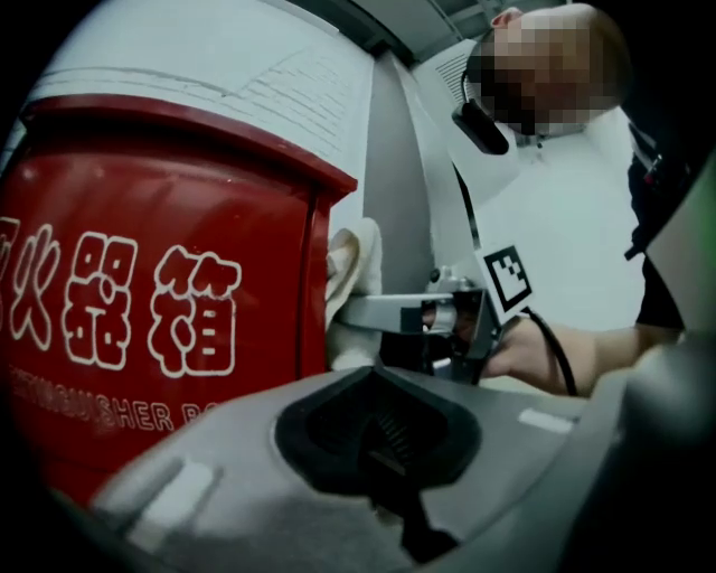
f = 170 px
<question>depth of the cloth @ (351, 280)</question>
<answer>135 millimeters</answer>
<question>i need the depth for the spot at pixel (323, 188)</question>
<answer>138 millimeters</answer>
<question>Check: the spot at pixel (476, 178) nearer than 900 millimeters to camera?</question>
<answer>No</answer>
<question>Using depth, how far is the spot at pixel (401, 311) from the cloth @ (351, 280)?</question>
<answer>46 millimeters</answer>
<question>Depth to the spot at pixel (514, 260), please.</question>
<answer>125 millimeters</answer>
